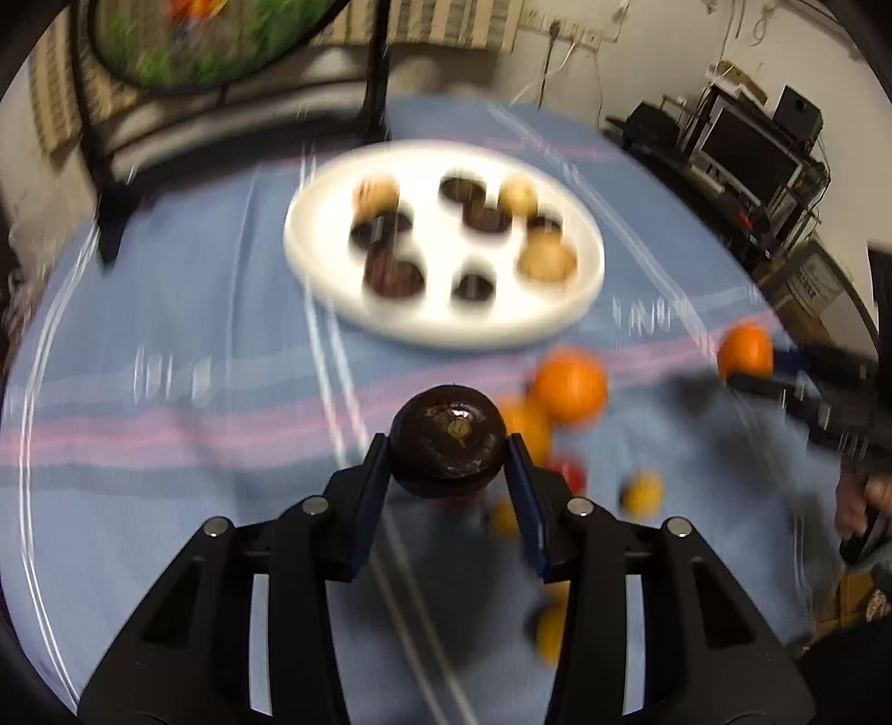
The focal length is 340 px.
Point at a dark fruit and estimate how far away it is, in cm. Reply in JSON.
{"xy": [447, 440], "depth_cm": 10.8}
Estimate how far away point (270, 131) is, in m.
0.282
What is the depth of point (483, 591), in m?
0.141
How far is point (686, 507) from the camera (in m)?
0.168
